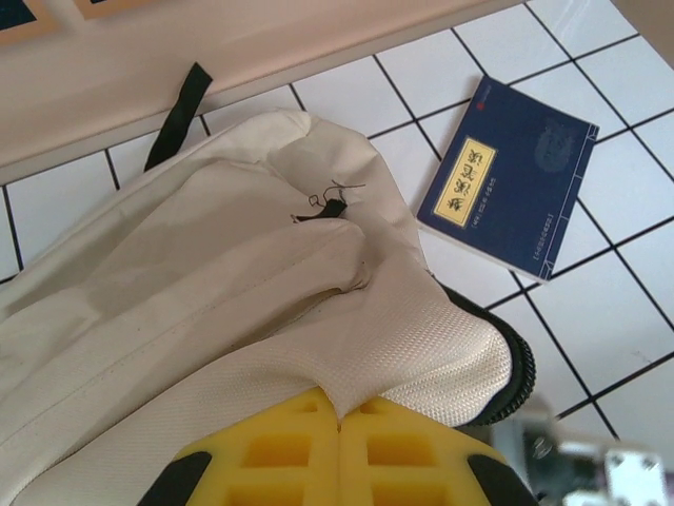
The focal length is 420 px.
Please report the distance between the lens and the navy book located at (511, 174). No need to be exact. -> 0.40 m.
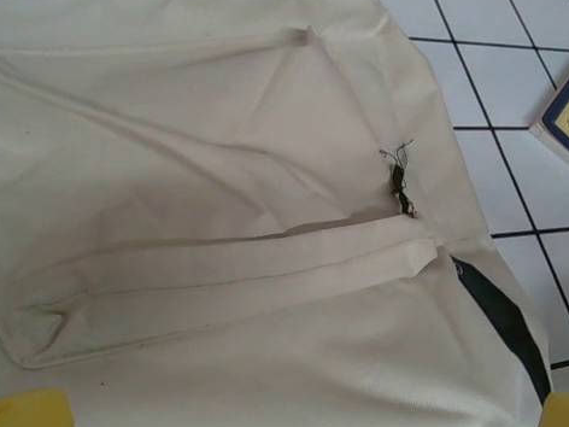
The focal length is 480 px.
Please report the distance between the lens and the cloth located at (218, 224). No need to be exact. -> 0.27 m.
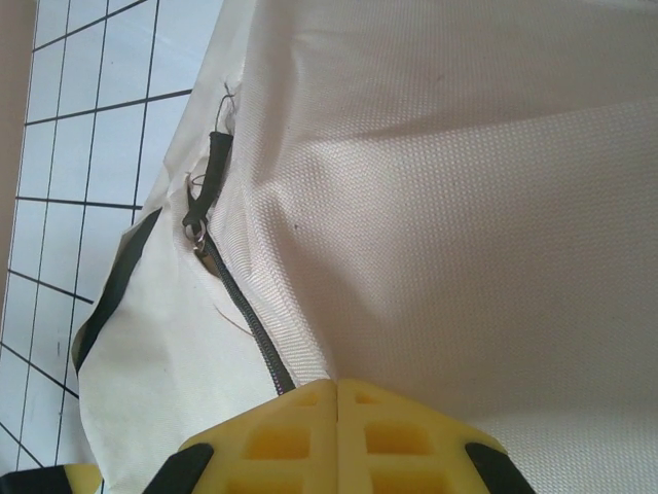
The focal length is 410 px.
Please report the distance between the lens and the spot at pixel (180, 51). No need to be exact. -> 0.35 m.
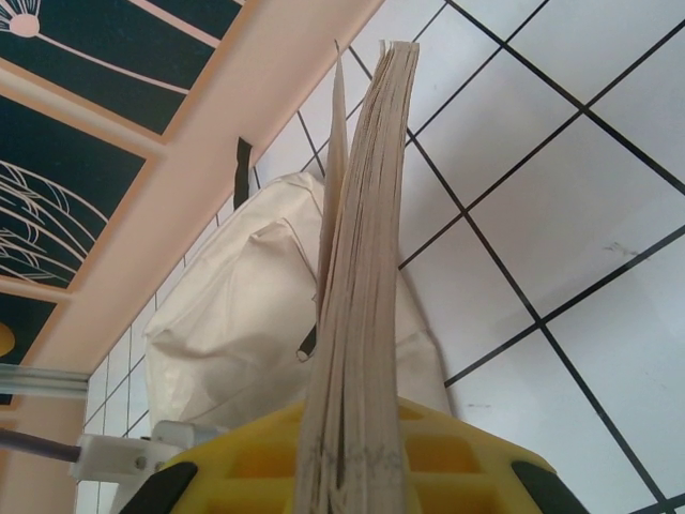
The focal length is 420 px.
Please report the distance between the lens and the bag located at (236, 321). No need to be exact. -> 0.40 m.
